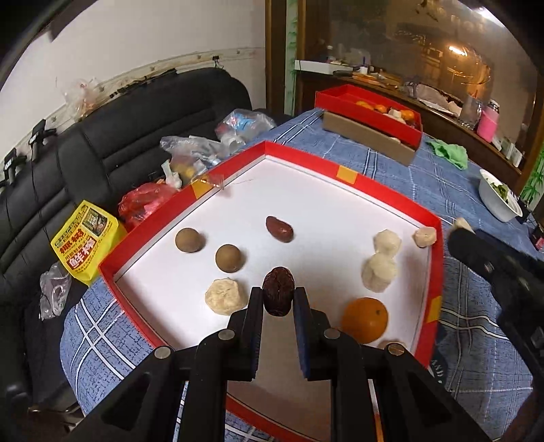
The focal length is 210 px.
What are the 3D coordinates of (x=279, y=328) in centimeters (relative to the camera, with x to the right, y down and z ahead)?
(0.5, 6.4, 14.4)

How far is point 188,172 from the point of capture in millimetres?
704

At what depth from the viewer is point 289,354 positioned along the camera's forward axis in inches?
5.19

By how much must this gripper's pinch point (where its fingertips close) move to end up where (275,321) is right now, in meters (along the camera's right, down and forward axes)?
(0.002, 0.025, 0.017)

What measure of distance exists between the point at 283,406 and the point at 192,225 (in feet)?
0.596

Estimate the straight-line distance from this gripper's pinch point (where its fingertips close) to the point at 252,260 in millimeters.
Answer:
55

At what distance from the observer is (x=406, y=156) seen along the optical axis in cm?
31.4

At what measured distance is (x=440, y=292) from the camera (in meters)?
0.138

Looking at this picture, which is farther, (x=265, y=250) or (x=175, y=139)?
(x=175, y=139)

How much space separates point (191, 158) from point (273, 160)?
54.1 centimetres

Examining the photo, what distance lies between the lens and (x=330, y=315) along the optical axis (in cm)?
15.1

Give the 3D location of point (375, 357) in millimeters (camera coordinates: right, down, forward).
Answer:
(39, 45, 64)

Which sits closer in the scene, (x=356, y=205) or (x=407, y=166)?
(x=356, y=205)

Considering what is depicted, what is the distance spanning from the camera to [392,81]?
2.090 feet

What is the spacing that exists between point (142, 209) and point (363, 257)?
0.621 meters

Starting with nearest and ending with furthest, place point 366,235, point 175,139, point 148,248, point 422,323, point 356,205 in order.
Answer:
point 422,323 → point 148,248 → point 366,235 → point 356,205 → point 175,139

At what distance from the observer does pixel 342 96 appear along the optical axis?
1.536 feet

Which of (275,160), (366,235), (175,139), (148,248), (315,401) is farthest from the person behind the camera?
(175,139)

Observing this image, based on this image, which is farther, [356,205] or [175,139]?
[175,139]

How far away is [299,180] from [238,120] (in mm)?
703

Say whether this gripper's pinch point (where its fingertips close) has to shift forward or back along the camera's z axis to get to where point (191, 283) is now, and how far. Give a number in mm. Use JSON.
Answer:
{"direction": "forward", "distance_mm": 32}

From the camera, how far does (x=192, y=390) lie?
0.152 feet

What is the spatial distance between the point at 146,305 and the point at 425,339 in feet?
0.763

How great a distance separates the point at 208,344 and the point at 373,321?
0.104 m

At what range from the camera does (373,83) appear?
0.638 meters

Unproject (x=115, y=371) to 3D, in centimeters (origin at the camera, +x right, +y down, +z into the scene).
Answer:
(-12.4, 10.3, 10.5)

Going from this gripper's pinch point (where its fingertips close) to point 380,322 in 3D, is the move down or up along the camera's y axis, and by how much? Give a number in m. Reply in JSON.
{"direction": "down", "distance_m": 0.019}
